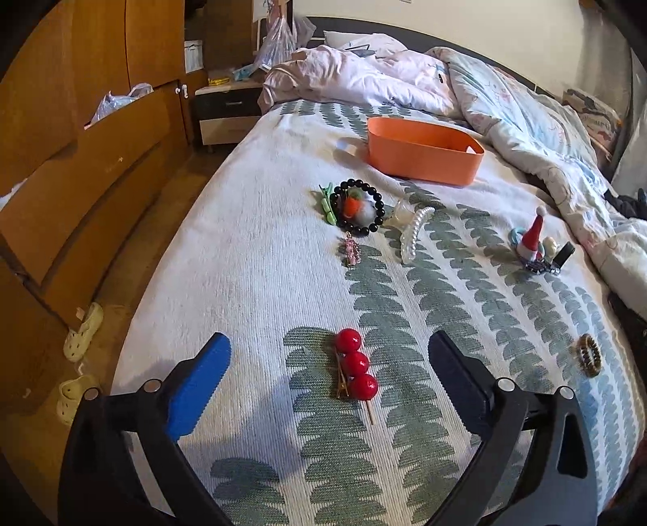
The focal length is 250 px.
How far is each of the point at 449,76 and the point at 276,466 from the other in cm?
123.7

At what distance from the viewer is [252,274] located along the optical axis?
0.705ft

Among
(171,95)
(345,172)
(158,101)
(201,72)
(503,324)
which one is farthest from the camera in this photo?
(201,72)

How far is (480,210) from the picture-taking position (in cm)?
29.7

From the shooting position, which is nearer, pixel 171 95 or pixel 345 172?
pixel 345 172

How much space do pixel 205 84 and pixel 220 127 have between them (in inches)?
15.63

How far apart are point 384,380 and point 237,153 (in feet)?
1.476

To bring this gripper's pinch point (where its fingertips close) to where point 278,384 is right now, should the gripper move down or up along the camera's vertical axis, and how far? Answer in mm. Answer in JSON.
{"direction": "down", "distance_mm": 47}

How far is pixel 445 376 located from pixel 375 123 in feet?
1.482

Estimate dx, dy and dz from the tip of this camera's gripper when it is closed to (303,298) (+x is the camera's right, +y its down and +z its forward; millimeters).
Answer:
(-17, -6, 73)

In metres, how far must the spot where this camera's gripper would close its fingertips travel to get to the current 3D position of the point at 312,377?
0.054

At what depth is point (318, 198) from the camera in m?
0.296

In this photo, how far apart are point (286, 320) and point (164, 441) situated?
0.146 meters

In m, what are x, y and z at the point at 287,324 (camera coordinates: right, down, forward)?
(-0.028, 0.046, 0.186)

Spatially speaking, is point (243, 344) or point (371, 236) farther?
point (371, 236)

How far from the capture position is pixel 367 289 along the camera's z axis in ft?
0.721

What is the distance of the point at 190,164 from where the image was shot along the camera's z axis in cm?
124.4

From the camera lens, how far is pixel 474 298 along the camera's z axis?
0.217 meters

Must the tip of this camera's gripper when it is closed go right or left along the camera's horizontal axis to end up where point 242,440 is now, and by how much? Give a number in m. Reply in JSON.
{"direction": "left", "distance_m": 0.052}

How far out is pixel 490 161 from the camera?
49.1cm

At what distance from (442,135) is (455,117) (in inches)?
19.56

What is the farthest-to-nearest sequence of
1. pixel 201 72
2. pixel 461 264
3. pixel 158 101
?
pixel 201 72 → pixel 158 101 → pixel 461 264

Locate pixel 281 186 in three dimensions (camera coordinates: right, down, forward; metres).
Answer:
(-0.057, -0.101, 0.313)

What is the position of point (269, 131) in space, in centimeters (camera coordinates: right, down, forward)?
(-12.2, -29.1, 48.8)

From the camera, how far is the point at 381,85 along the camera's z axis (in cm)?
62.9

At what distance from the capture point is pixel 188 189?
107.0 cm

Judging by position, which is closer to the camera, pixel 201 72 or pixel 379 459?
pixel 379 459
